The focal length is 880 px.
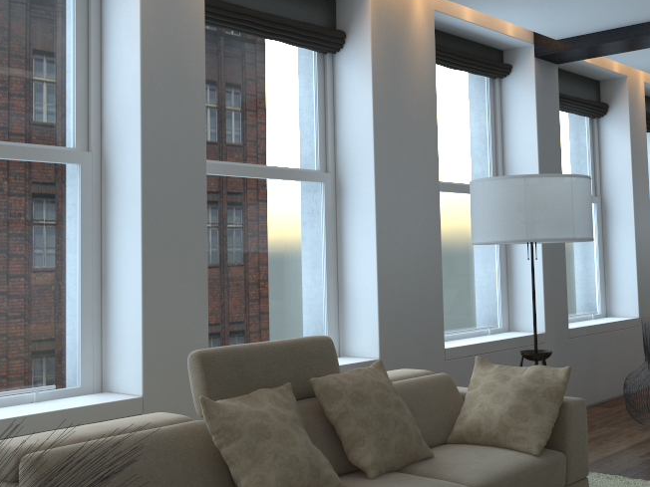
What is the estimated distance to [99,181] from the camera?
440cm

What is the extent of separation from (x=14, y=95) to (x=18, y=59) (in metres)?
0.17

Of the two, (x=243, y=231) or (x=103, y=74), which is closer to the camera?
(x=103, y=74)

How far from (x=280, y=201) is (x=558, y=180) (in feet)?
5.39

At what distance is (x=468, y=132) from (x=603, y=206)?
2336 mm

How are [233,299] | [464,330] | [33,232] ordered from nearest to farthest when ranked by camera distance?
[33,232] → [233,299] → [464,330]

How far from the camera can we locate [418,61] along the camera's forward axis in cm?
586

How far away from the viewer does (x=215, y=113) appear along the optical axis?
5024 millimetres

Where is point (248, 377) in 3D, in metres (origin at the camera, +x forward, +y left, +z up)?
(3.63, 0.31, -0.54)

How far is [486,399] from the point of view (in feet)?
14.1

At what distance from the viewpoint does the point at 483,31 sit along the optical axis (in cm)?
660

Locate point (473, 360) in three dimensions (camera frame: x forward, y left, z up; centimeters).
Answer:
(622, -104, -82)

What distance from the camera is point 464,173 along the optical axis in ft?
22.6

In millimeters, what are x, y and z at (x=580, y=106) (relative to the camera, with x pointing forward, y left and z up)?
(8092, -2378, 1278)

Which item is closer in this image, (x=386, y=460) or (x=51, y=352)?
(x=386, y=460)

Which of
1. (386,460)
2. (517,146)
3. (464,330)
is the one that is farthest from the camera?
(517,146)

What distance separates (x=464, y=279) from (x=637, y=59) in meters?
2.69

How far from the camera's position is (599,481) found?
4.94m

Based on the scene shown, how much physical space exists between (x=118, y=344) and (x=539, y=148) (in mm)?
4060

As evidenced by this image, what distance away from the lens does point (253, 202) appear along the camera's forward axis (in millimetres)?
5173

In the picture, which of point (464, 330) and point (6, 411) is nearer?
point (6, 411)

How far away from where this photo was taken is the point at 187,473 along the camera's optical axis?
126 inches

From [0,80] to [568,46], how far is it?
446 centimetres
